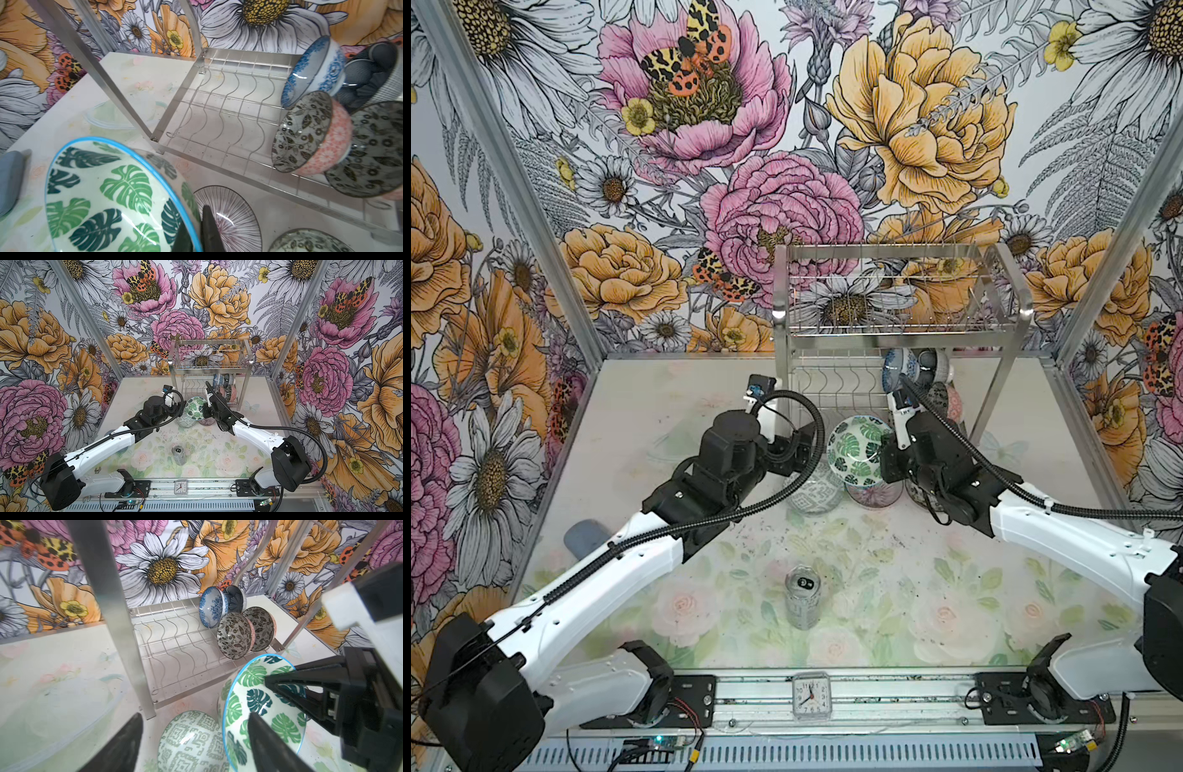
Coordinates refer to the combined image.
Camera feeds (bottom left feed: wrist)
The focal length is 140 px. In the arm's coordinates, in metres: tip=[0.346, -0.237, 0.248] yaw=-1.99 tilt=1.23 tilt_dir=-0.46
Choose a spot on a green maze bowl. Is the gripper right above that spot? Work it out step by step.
Green maze bowl: pixel (189, 742)
Going straight down, the gripper lands at: (180, 763)
Error right in the picture ≈ 0.016 m
Error up in the picture ≈ 0.030 m
Picture right, in the arm's axes = (cos(yaw), sin(yaw)) = (cos(-1.99), sin(-1.99)) = (-0.407, -0.913)
Picture up, in the arm's axes = (-sin(yaw), cos(yaw)) = (0.913, -0.407)
Move = error right * picture right + error up * picture up = 0.016 * (-0.407, -0.913) + 0.030 * (0.913, -0.407) = (0.021, -0.027) m
Target = tip + move = (0.346, -0.237) + (0.021, -0.027) = (0.367, -0.264) m
Length of the move = sqrt(0.021^2 + (-0.027)^2) = 0.034 m
Lined up (within 0.02 m)? 0.034 >= 0.02, so no
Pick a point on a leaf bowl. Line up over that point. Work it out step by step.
Leaf bowl: pixel (246, 686)
Going straight down, the gripper lands at: (180, 763)
Error right in the picture ≈ 0.078 m
Error up in the picture ≈ 0.061 m
Picture right, in the arm's axes = (cos(yaw), sin(yaw)) = (cos(-1.99), sin(-1.99)) = (-0.407, -0.913)
Picture up, in the arm's axes = (-sin(yaw), cos(yaw)) = (0.913, -0.407)
Move = error right * picture right + error up * picture up = 0.078 * (-0.407, -0.913) + 0.061 * (0.913, -0.407) = (0.024, -0.096) m
Target = tip + move = (0.346, -0.237) + (0.024, -0.096) = (0.370, -0.333) m
Length of the move = sqrt(0.024^2 + (-0.096)^2) = 0.099 m
Lined up already (within 0.02 m)? 0.099 >= 0.02, so no
